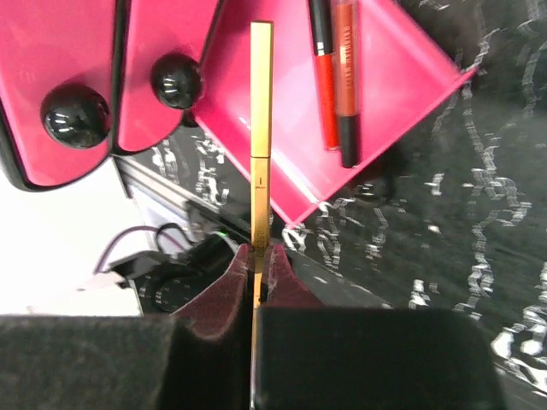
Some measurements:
Prompt: Tell me the distance from the viewpoint to pixel (77, 49). (in metres) No need to be exact.
Response: Measured from the camera, pixel (77, 49) is 0.16 m away.

Prompt: Find the difference in distance from the camera, the dark red pencil @ (347, 85) versus the thin tan stick @ (261, 112). (in metres) No need to be exact.
Response: Relative to the thin tan stick @ (261, 112), the dark red pencil @ (347, 85) is further back by 0.11 m.

Prompt: Give the depth of the open pink drawer @ (405, 81) relative to the camera. (in metres) No need to be exact.
Response: Relative to the camera, the open pink drawer @ (405, 81) sits at a depth of 0.21 m.

Prompt: Please report the distance between the lens and pixel (80, 20). (in metres) No need to be exact.
Response: As far as I can tell, pixel (80, 20) is 0.15 m from the camera.

Prompt: Along the viewing direction, how far away is pixel (17, 142)? (in metres) No need to be exact.
Response: Along the camera's viewing axis, pixel (17, 142) is 0.19 m out.

Prompt: Does pixel (495, 177) lie beyond 0.089 m of the camera? Return a boolean.
Response: true

